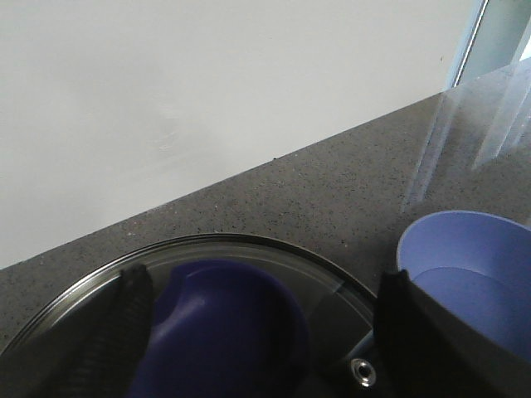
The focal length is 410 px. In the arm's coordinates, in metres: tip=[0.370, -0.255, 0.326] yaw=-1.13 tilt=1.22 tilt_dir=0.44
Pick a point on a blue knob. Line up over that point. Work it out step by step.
Blue knob: pixel (224, 332)
Going straight down, the gripper lands at: (255, 384)
Gap right in the picture ≈ -0.013 m
Gap up in the picture ≈ 0.018 m
Picture right, in the arm's axes = (cos(yaw), sin(yaw)) = (cos(-1.13), sin(-1.13)) = (0.427, -0.904)
Picture up, in the arm's axes = (-sin(yaw), cos(yaw)) = (0.904, 0.427)
Move = gap right * picture right + gap up * picture up = -0.013 * (0.427, -0.904) + 0.018 * (0.904, 0.427) = (0.011, 0.019) m
Target = tip + move = (0.370, -0.255) + (0.011, 0.019) = (0.381, -0.236) m
Length of the move = sqrt(0.011^2 + 0.019^2) = 0.022 m
Lined up to begin with (within 0.02 m)? 0.022 >= 0.02, so no
